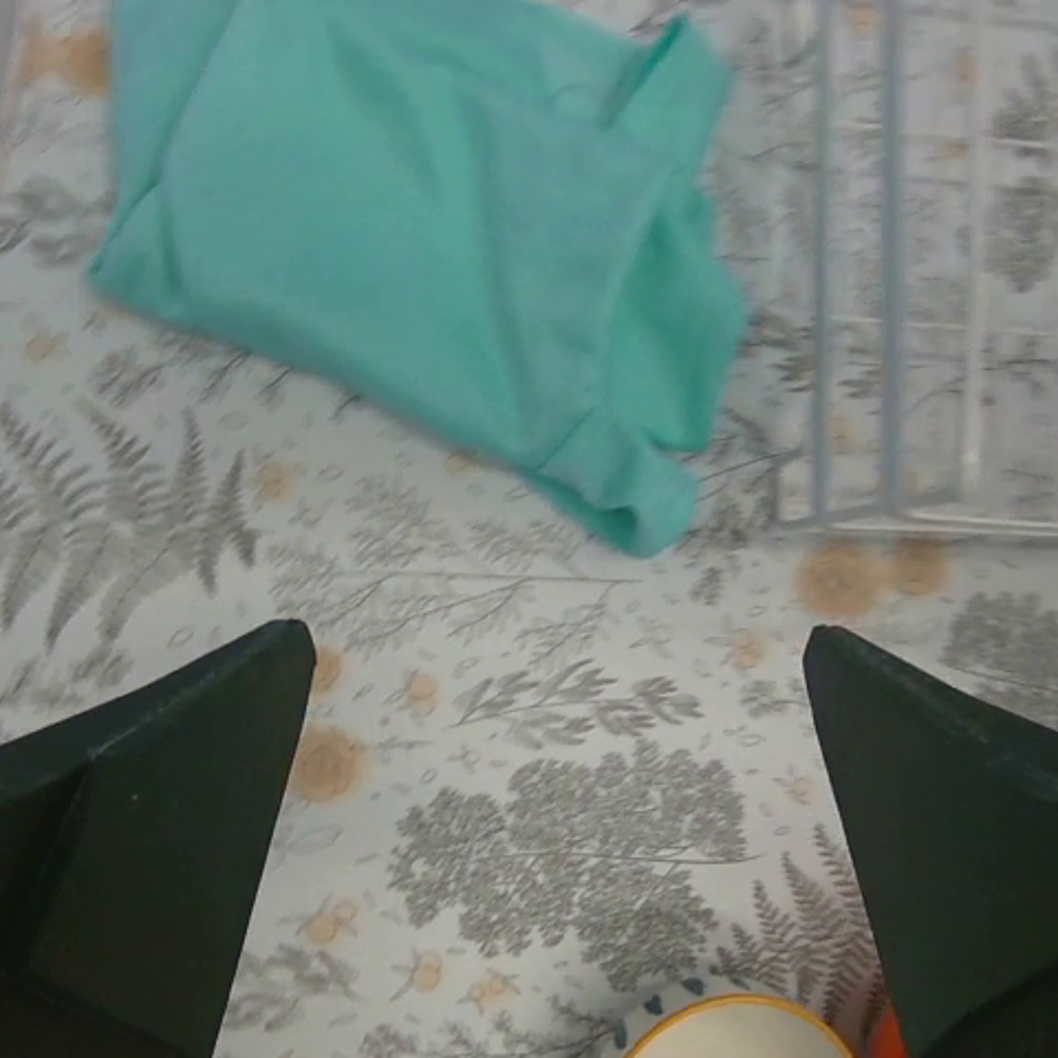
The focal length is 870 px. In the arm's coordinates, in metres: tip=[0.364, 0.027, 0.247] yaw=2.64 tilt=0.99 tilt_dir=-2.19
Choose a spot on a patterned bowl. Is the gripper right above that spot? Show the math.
Patterned bowl: at (702, 1015)
Going straight down, the gripper lands at: (465, 631)
Gap right in the image ≈ 0.087 m
Gap up in the image ≈ -0.143 m
Image right, in the arm's axes = (cos(yaw), sin(yaw)) = (cos(2.64), sin(2.64)) = (-0.877, 0.481)
Image up, in the arm's axes = (-sin(yaw), cos(yaw)) = (-0.481, -0.877)
Move = gap right × image right + gap up × image up = 0.087 × (-0.877, 0.481) + (-0.143) × (-0.481, -0.877) = (-0.008, 0.167) m
Target = tip + move = (0.364, 0.027) + (-0.008, 0.167) = (0.356, 0.194) m
Distance to move = √((-0.008)² + 0.167²) = 0.167 m
Lined up (within 0.02 m)? 0.167 ≥ 0.02, so no
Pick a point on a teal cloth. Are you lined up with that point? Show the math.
Teal cloth: at (433, 203)
Going straight down, the gripper lands at: (465, 631)
Gap right in the image ≈ -0.019 m
Gap up in the image ≈ 0.176 m
Image right, in the arm's axes = (cos(yaw), sin(yaw)) = (cos(2.64), sin(2.64)) = (-0.877, 0.481)
Image up, in the arm's axes = (-sin(yaw), cos(yaw)) = (-0.481, -0.877)
Move = gap right × image right + gap up × image up = -0.019 × (-0.877, 0.481) + 0.176 × (-0.481, -0.877) = (-0.068, -0.163) m
Target = tip + move = (0.364, 0.027) + (-0.068, -0.163) = (0.296, -0.136) m
Distance to move = √((-0.068)² + (-0.163)²) = 0.177 m
Lined up (within 0.02 m)? 0.177 ≥ 0.02, so no
